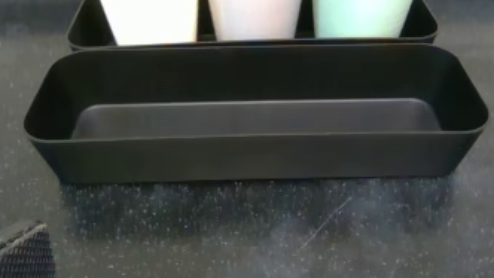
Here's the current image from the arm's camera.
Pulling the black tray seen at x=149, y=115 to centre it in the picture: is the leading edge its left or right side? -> right
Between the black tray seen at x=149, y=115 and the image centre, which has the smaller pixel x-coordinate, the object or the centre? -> the object
